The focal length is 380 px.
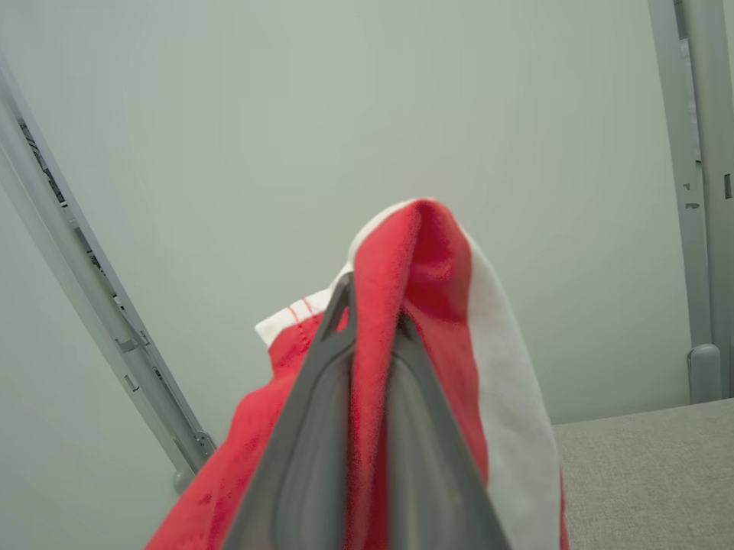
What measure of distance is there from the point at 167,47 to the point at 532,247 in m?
0.607

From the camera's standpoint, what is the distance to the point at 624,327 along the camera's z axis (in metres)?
0.580

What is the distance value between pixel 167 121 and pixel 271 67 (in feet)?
0.627

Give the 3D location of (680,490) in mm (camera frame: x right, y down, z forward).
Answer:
(235, 162, 279)

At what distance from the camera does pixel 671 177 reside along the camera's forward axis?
1.613 ft

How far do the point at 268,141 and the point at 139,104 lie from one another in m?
0.215

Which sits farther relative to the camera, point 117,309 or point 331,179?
point 117,309

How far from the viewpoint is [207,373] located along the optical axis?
2.284ft

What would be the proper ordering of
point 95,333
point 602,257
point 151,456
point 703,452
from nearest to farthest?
point 703,452 → point 602,257 → point 95,333 → point 151,456

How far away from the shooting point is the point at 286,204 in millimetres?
577

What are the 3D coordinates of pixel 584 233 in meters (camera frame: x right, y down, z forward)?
(0.311, -0.060, 0.538)

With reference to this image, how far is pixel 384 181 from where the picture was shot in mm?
549

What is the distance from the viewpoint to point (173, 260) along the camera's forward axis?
2.109ft

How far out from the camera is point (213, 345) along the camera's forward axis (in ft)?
2.204

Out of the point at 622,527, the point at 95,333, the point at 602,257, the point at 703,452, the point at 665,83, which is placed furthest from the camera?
the point at 95,333

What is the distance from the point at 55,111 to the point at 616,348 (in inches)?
38.55

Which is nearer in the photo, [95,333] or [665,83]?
[665,83]

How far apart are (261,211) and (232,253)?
9.5cm

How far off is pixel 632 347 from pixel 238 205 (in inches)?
25.99

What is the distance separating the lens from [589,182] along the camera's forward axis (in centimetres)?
51.2

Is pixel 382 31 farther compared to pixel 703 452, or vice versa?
pixel 382 31

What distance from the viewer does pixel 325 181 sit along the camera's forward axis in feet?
1.831

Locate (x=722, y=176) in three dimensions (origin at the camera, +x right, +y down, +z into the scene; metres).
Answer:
(0.466, -0.129, 0.481)
